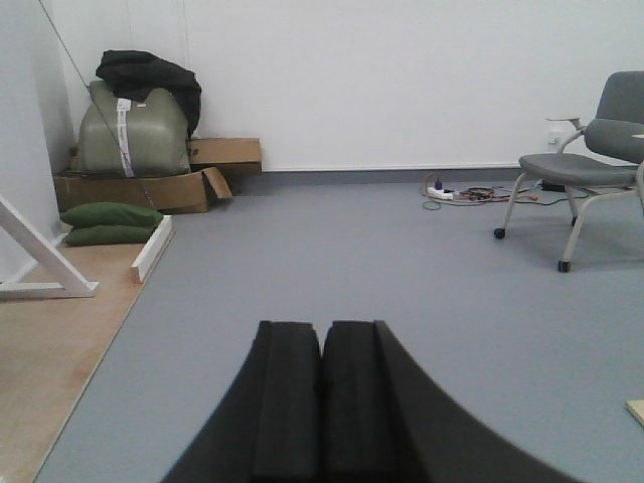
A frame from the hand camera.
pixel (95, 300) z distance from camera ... 1.9 m.
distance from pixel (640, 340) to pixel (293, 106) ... 2.4 m.
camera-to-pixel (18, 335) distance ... 1.7 m.
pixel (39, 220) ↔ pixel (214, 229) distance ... 0.8 m.
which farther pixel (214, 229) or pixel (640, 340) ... Pixel (214, 229).
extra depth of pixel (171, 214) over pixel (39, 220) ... 0.6 m.
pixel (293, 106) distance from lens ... 3.3 m.
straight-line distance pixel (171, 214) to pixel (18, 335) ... 1.3 m.
